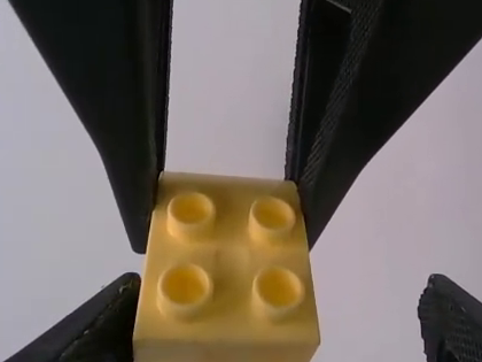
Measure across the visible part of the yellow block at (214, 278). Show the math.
True size ~ 3.0 cm
Endpoints: (142, 278), (311, 278)
Apparent size = 311 - 142 = 169 px
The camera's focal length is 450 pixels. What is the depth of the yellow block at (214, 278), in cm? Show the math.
Distance from the camera = focal length * true size / apparent size = 450 * 3.0 / 169 = 8.0 cm
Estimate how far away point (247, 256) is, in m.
0.084
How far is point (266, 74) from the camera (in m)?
0.458
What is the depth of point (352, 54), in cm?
7.3
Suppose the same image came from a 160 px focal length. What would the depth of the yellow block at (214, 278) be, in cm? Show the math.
Distance from the camera = focal length * true size / apparent size = 160 * 3.0 / 169 = 2.8 cm
